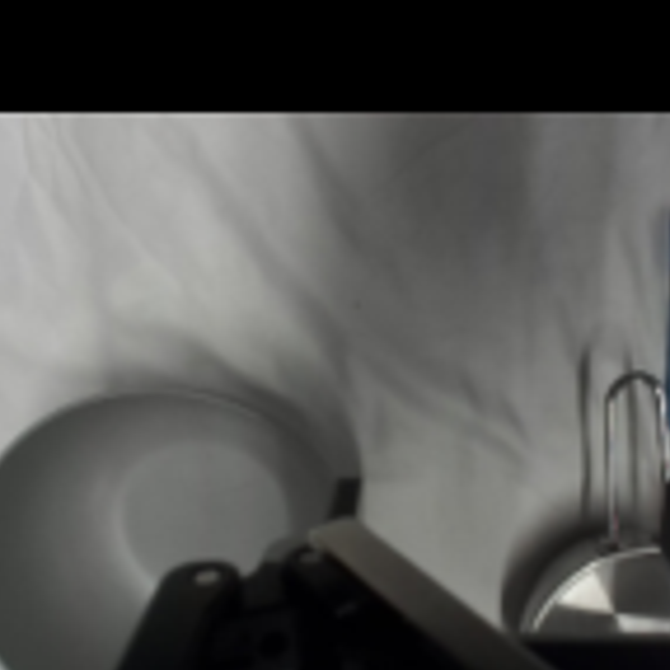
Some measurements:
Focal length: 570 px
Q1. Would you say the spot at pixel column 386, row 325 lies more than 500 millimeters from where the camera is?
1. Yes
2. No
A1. 2

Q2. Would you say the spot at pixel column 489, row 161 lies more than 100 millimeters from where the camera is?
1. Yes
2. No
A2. 1

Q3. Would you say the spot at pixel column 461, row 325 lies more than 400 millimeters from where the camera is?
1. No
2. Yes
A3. 1

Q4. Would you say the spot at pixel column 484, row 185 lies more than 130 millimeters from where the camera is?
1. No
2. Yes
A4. 2

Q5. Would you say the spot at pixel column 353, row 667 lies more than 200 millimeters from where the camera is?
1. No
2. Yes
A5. 1

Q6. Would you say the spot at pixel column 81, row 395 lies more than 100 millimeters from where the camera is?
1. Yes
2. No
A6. 1

